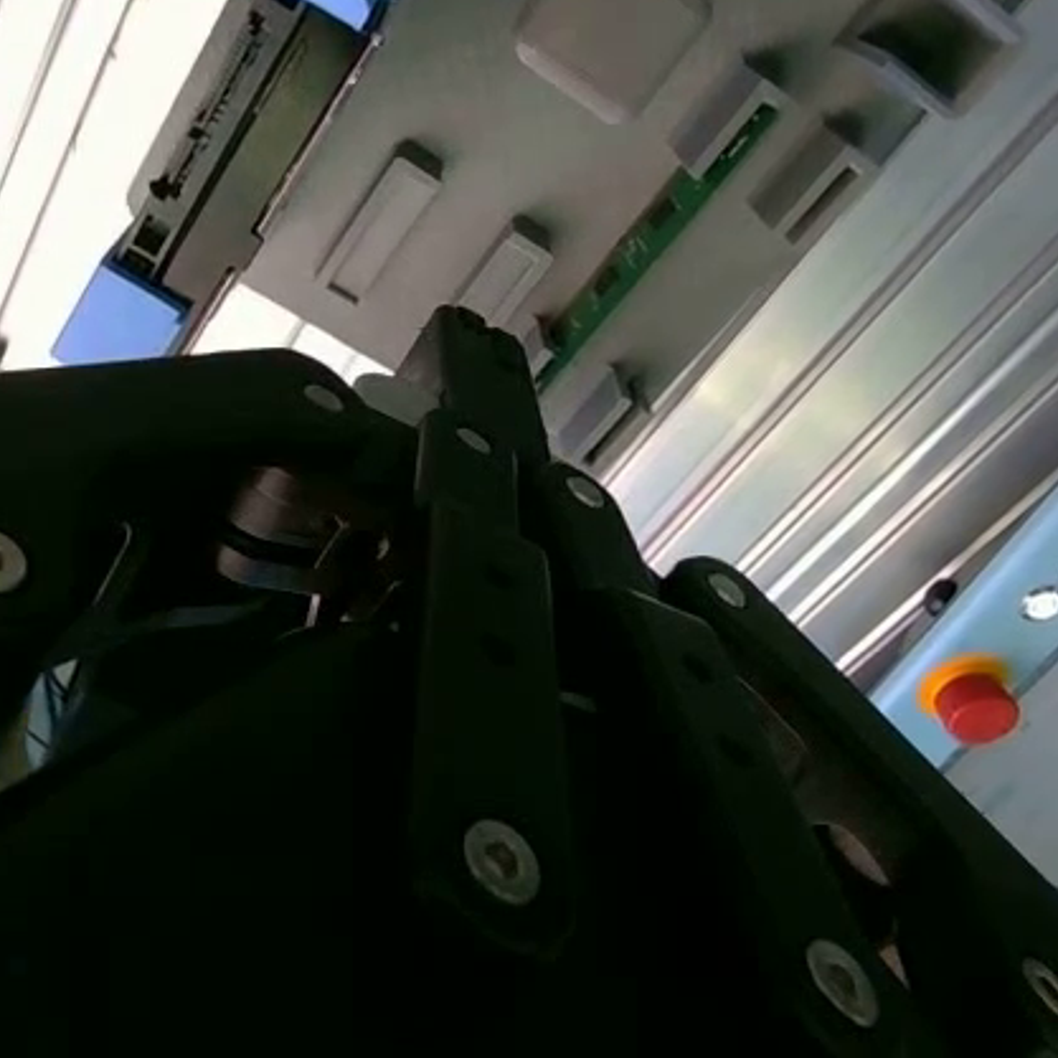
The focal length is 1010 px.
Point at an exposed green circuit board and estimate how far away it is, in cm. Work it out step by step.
Location: (688, 194)
Endpoints: (554, 351), (763, 105)
Apparent span = sqrt((763 - 554)^2 + (351 - 105)^2) = 323 px
Actual span: about 10.4 cm
Depth = focal length * actual span / apparent span = 1010 * 10.4 / 323 = 32.5 cm
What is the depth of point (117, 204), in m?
0.361
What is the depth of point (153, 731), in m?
0.073
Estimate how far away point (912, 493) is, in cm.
41.4
